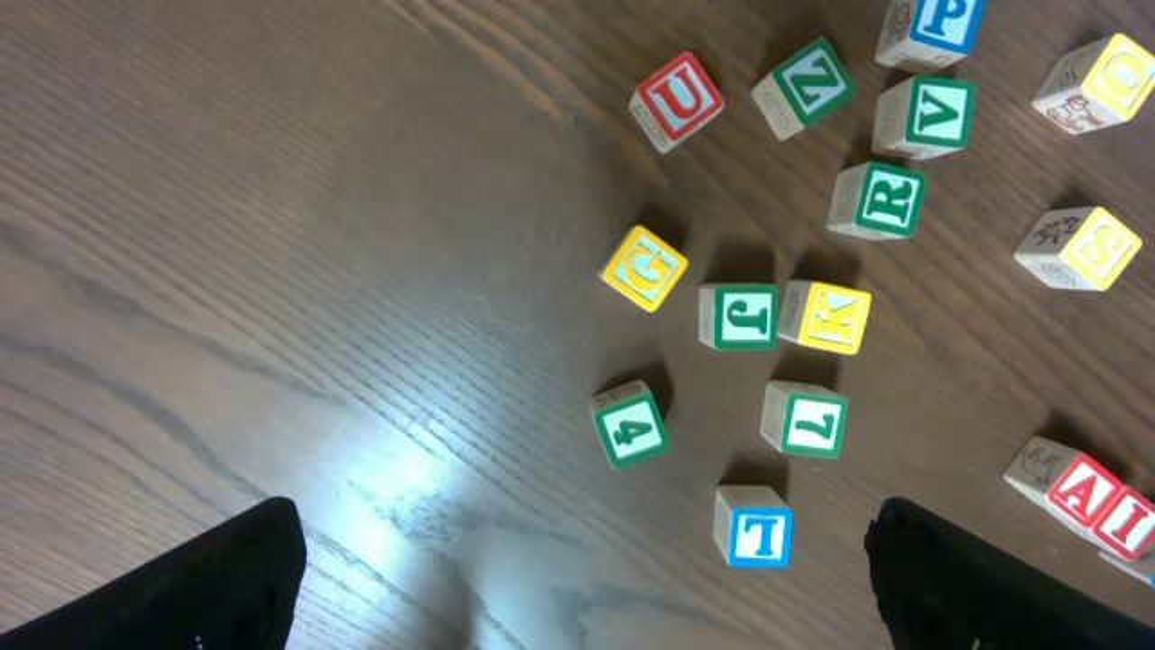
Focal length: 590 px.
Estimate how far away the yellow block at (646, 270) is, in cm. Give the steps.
True size: about 3.1 cm
Edge pixels: (618, 250), (672, 288)
Apparent size = sqrt((672 - 618)^2 + (288 - 250)^2) = 66 px
Distance = focal length * true size / apparent size = 590 * 3.1 / 66 = 27.7 cm
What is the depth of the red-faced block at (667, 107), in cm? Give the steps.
True size: about 3.5 cm
Edge pixels: (642, 125), (708, 78)
Apparent size = sqrt((708 - 642)^2 + (125 - 78)^2) = 81 px
Distance = focal length * true size / apparent size = 590 * 3.5 / 81 = 25.5 cm
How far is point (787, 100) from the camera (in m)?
0.263
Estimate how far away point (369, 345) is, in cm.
29.7
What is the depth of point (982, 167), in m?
0.297
